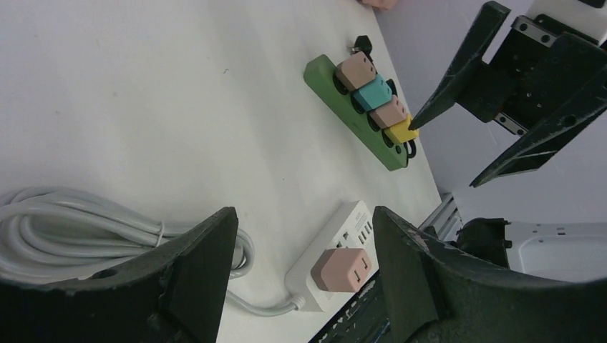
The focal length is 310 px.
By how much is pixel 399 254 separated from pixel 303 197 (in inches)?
10.88

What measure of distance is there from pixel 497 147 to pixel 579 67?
0.53m

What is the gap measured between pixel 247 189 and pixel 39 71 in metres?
0.19

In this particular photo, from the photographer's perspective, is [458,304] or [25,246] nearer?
[458,304]

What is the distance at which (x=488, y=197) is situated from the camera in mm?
752

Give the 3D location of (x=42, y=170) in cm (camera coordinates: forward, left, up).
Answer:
(20.0, 17.4, 0.1)

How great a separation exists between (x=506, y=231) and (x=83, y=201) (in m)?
0.52

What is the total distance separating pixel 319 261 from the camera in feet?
1.05

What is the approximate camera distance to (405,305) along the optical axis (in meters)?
0.10

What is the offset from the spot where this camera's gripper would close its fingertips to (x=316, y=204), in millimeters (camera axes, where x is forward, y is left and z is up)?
(245, -13, -21)

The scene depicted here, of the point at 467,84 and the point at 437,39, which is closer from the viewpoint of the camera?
the point at 467,84

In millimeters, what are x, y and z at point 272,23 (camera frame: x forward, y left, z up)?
(424, 50, 205)

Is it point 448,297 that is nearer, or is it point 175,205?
point 448,297

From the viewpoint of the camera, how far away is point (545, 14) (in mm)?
253

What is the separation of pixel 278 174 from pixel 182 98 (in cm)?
13.0

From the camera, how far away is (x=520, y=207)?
0.72 meters

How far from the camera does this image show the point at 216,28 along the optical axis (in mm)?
345

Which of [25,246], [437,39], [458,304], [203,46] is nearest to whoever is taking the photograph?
[458,304]

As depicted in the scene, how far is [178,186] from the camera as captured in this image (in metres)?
0.27

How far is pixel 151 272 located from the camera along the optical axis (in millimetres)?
73

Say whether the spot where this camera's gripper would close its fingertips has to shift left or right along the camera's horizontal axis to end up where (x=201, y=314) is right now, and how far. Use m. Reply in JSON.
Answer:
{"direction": "left", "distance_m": 0.033}

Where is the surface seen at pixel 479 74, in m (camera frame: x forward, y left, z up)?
(0.294, -0.164, 0.094)

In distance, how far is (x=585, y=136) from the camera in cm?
61.9

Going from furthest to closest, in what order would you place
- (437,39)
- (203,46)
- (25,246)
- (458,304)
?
1. (437,39)
2. (203,46)
3. (25,246)
4. (458,304)

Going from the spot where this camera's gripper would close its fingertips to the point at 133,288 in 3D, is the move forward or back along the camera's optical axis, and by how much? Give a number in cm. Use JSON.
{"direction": "back", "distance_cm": 8.8}

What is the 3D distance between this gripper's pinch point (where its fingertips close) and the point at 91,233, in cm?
15.4

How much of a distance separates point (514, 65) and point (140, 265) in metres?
0.33
